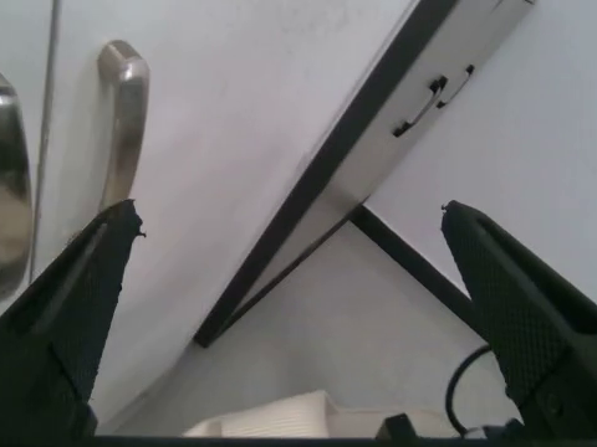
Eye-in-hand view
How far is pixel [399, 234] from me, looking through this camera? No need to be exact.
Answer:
About 150 centimetres from the camera.
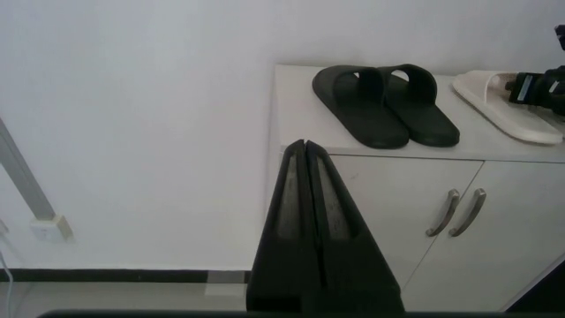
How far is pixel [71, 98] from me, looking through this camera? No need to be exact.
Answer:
About 53 centimetres from the camera.
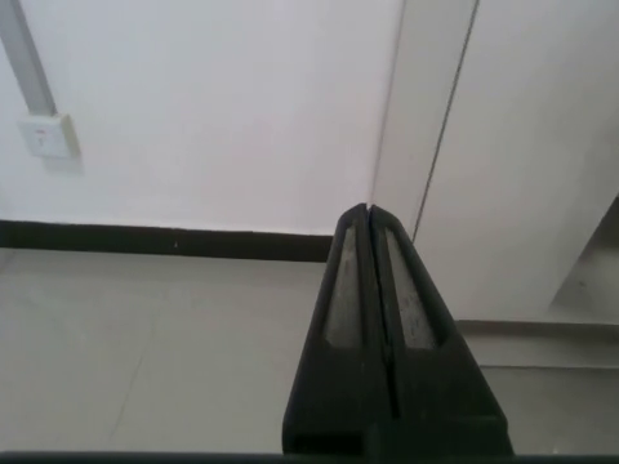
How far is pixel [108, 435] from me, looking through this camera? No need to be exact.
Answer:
About 57 centimetres from the camera.
